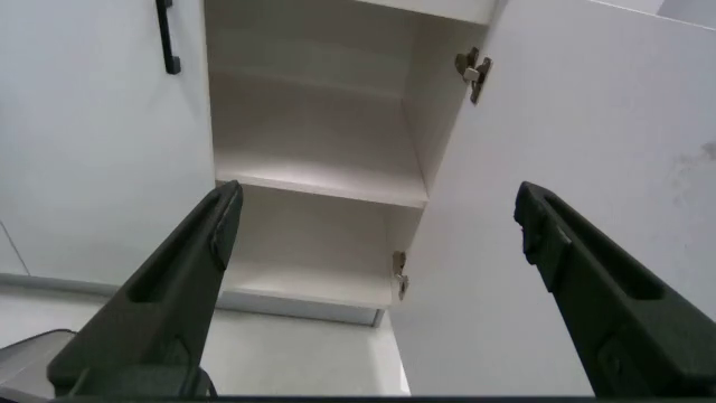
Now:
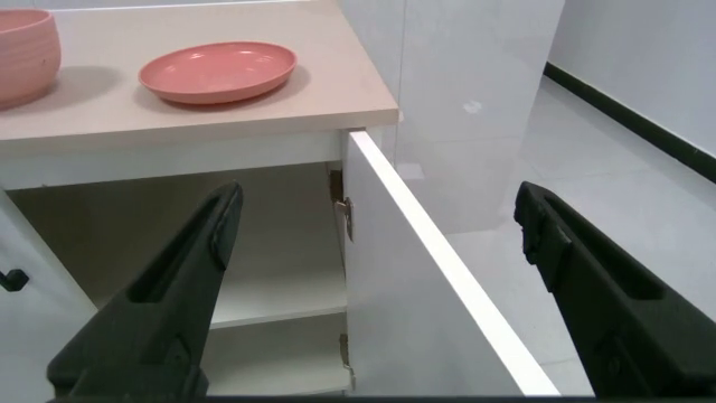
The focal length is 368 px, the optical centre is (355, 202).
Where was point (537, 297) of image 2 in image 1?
hidden
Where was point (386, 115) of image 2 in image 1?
out of view
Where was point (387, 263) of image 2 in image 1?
[539, 82]
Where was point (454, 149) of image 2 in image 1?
hidden
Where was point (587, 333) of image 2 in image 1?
on the gripper
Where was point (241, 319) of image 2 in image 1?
[327, 187]
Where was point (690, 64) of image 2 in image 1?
out of view
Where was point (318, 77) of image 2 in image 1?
out of view
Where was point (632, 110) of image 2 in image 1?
hidden
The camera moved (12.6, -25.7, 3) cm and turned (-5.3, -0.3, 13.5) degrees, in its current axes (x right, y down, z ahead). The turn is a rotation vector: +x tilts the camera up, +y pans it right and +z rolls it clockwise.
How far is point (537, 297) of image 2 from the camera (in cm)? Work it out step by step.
In image 1: hidden, so can't triangulate
Estimated depth ~ 102.9 cm
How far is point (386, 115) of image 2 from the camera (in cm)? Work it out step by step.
In image 1: out of view, so can't triangulate
Estimated depth ~ 35.1 cm
